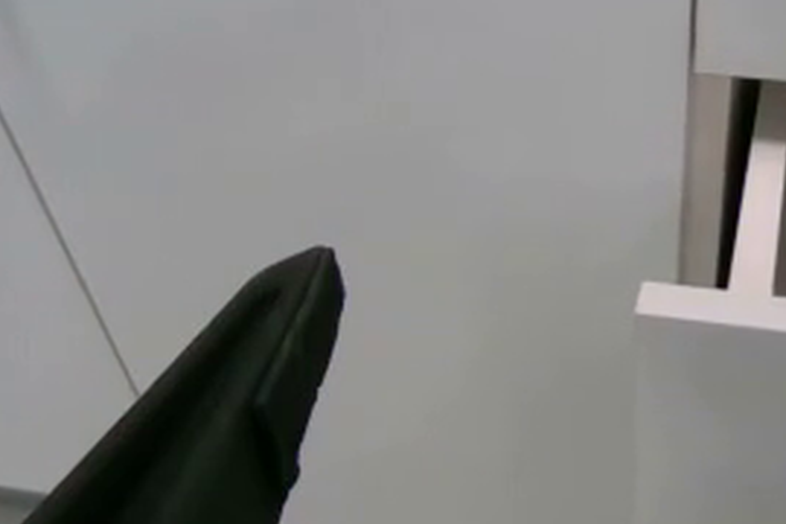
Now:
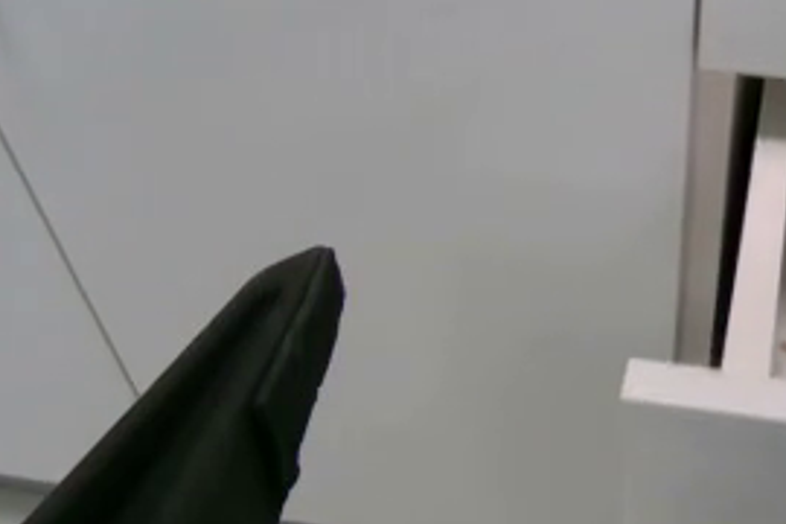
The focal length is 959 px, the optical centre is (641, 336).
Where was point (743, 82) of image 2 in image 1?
[740, 85]
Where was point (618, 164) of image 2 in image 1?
[618, 166]
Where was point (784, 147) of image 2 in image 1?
[779, 147]
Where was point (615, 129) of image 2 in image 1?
[615, 131]
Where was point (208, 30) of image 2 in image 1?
[218, 38]
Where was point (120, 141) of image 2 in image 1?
[130, 148]
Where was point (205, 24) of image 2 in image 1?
[215, 32]
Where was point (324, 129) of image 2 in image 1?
[331, 134]
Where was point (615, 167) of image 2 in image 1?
[615, 169]
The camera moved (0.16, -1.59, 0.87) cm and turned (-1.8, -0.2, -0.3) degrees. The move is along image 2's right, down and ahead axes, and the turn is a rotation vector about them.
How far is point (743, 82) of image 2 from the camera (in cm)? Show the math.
Match in image 1: (740, 85)
Lens distortion: small
Without the rotation = (740, 85) rotated by (1.8, 0.2, 0.3) degrees = (746, 53)
Disparity in y = 53 - 82 = -29 px
Pixels from centre = 53 - 336 = -283 px
Depth = (focal length · move down - pixels from centre · move ahead) / disparity = (959 · (-1.59) - (-283) · 0.87) / (-29) = (-1524.81 - (-246.21)) / (-29) = -1278.6 / (-29) = 44.1 cm
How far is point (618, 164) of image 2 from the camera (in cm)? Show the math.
Match in image 1: (618, 166)
Lens distortion: small
Without the rotation = (618, 166) rotated by (1.8, 0.2, 0.3) degrees = (622, 135)
Disparity in y = 135 - 164 = -29 px
Pixels from centre = 135 - 336 = -201 px
Depth = (focal length · move down - pixels from centre · move ahead) / disparity = (959 · (-1.59) - (-201) · 0.87) / (-29) = (-1524.81 - (-174.87)) / (-29) = -1349.94 / (-29) = 46.5 cm
